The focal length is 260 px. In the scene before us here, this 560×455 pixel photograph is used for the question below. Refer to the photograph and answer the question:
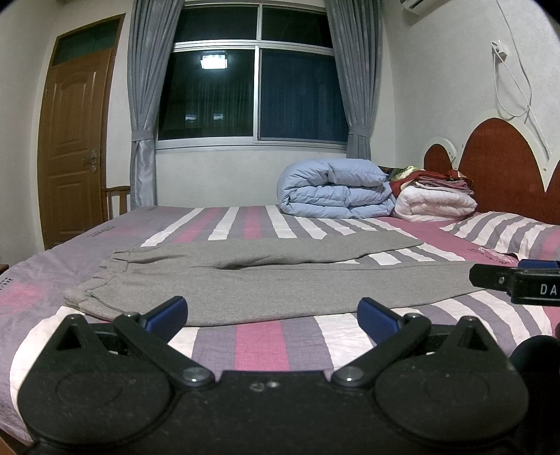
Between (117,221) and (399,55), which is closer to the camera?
(117,221)

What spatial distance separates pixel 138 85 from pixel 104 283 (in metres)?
1.797

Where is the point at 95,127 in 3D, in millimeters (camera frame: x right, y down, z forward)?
(-1416, -885, 1586)

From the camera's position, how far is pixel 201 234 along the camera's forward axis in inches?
31.70

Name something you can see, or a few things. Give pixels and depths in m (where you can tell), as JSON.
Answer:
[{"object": "white quilt", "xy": [436, 205], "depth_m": 1.097}, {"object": "grey pants", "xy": [266, 280], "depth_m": 0.461}, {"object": "folded blue duvet", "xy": [336, 191], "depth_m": 1.125}, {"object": "bed", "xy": [259, 345], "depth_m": 0.274}, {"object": "red headboard", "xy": [504, 165]}, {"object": "gathered waistband", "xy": [105, 277], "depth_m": 0.422}]

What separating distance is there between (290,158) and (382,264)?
1583 millimetres

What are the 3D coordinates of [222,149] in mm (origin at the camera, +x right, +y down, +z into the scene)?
(-381, -666, 1860)

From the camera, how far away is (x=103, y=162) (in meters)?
1.681

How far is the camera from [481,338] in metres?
0.066

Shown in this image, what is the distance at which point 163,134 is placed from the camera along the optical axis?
1.810 meters

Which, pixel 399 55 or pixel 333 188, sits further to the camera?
pixel 399 55

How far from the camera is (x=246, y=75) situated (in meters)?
1.800

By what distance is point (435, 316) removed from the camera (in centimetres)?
31.6

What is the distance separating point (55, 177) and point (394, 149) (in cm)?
296.2

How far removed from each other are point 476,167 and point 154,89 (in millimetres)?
2171

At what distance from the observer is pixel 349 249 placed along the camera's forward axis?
638 mm

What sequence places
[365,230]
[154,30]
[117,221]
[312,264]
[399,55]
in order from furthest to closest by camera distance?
[399,55] > [154,30] > [117,221] > [365,230] > [312,264]

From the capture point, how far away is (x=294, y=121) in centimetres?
193.9
